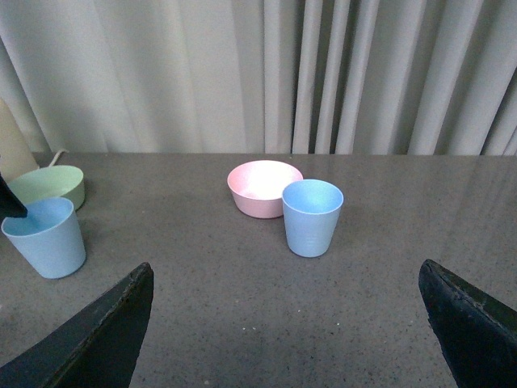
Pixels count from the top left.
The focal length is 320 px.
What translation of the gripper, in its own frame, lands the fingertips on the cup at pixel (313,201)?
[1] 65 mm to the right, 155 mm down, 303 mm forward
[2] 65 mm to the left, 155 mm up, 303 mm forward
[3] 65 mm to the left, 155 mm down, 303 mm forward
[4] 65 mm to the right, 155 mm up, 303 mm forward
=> [1] 65 mm to the right, 155 mm down, 303 mm forward
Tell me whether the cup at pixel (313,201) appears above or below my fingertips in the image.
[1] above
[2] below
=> [1] above
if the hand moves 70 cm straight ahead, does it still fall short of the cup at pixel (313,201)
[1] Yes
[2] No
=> [2] No
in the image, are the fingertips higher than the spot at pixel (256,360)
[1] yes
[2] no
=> [1] yes
